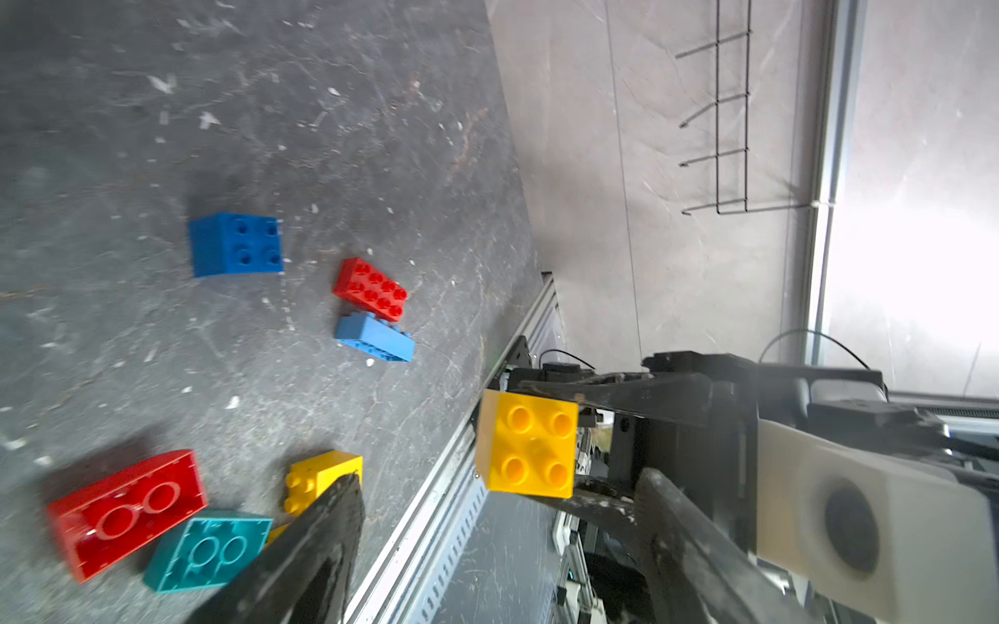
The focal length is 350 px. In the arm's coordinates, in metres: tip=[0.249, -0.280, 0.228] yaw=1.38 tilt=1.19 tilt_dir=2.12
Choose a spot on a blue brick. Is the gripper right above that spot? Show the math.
Blue brick: at (234, 241)
Going straight down, the gripper lands at: (158, 435)
Gap right in the picture ~ 0.004 m
Gap up in the picture ~ 0.101 m
Picture right, in the arm's axes = (cos(yaw), sin(yaw)) = (cos(1.38), sin(1.38)) = (0.190, 0.982)
Picture up, in the arm's axes = (-sin(yaw), cos(yaw)) = (-0.982, 0.190)
Move = gap right * picture right + gap up * picture up = 0.004 * (0.190, 0.982) + 0.101 * (-0.982, 0.190) = (-0.098, 0.023) m
New position = tip + move = (0.249, -0.280) + (-0.098, 0.023) = (0.151, -0.257) m
Distance to move = sqrt((-0.098)**2 + 0.023**2) = 0.101 m
Lined up (within 0.02 m)? 0.101 >= 0.02, so no
